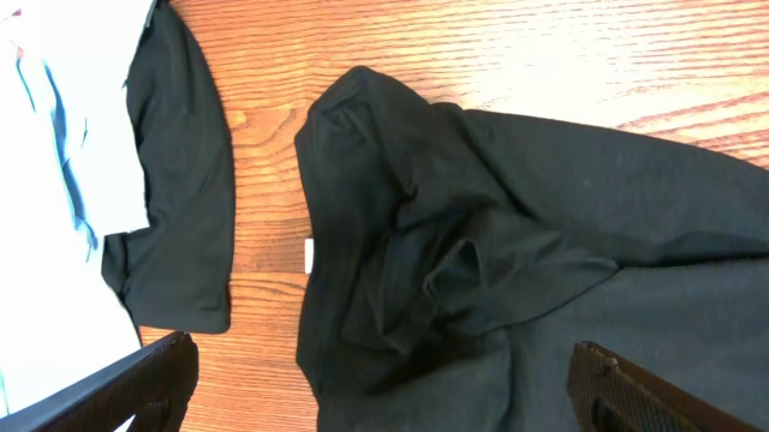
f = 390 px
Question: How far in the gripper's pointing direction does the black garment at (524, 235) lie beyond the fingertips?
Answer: Estimated 145 millimetres.

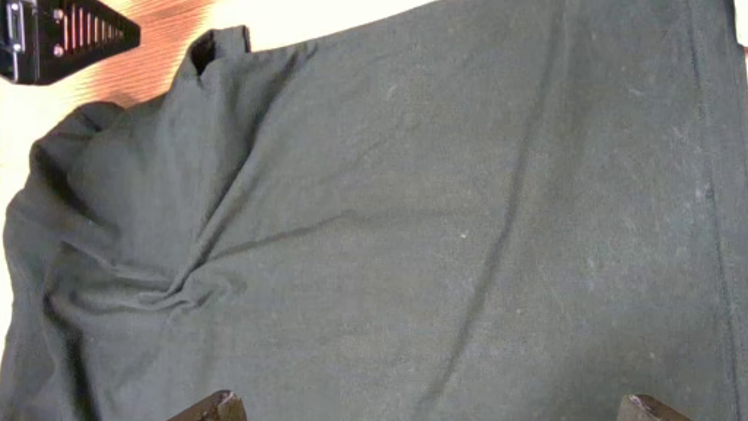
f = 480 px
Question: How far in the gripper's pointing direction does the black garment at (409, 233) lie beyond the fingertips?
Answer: Estimated 217 millimetres.

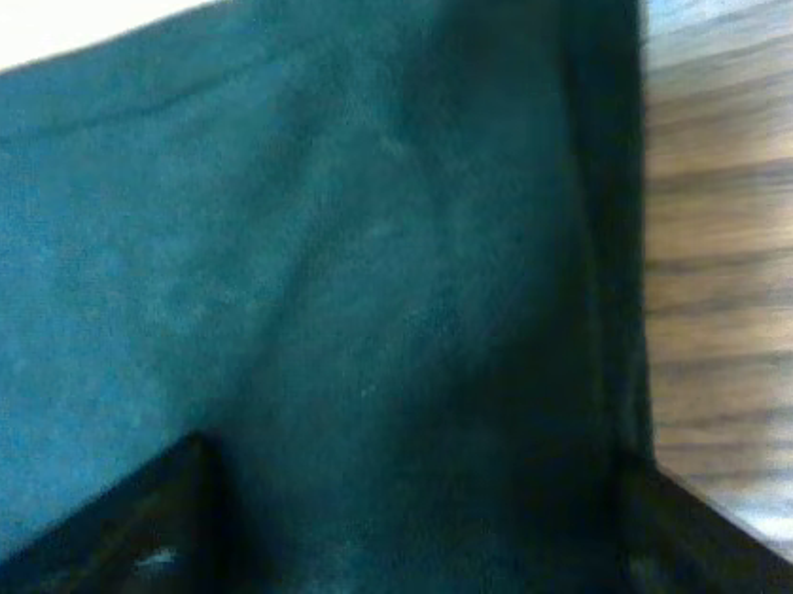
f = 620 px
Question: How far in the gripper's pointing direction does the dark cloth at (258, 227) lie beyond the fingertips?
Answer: Estimated 14 millimetres.

